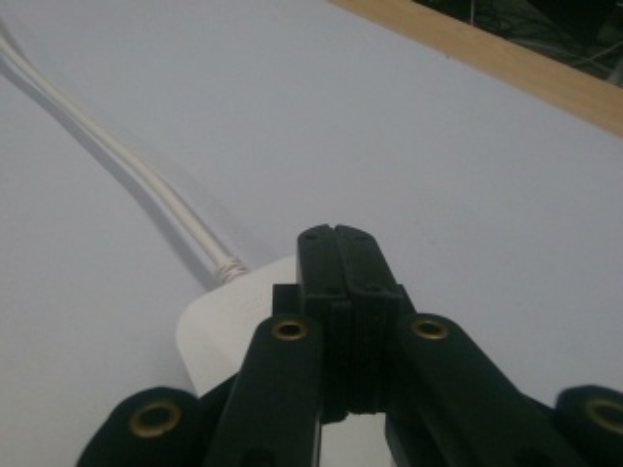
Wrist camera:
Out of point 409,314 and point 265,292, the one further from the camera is point 265,292.
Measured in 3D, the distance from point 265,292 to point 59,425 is 0.096 m.
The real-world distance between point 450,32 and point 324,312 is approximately 0.387 m.
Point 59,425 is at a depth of 0.159 m.
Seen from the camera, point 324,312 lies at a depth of 0.076 m.
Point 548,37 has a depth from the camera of 1.759 m.
